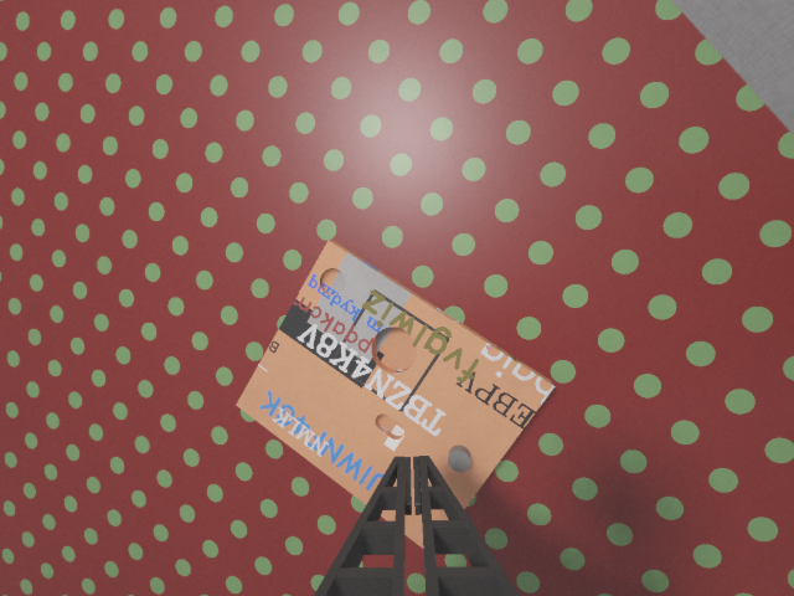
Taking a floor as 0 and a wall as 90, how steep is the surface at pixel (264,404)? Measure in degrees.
0
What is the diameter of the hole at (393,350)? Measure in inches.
1.0
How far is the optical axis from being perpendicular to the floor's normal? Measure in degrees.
77
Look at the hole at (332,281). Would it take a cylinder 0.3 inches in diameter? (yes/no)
yes
